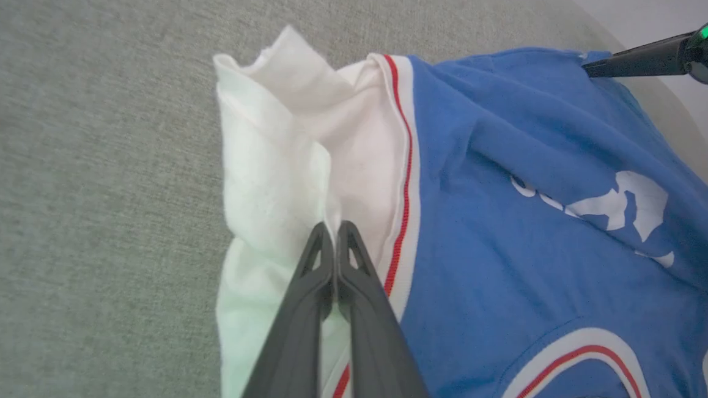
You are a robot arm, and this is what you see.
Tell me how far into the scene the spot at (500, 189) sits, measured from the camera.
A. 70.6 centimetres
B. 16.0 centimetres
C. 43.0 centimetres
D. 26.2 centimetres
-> B
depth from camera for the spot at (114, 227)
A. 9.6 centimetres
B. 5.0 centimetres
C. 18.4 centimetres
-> A
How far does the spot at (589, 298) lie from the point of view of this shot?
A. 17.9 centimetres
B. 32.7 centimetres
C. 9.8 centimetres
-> A
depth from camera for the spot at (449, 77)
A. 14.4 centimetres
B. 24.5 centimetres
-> A
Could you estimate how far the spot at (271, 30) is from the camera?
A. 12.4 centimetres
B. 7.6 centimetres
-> A
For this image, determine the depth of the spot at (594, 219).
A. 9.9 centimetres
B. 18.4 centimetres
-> B
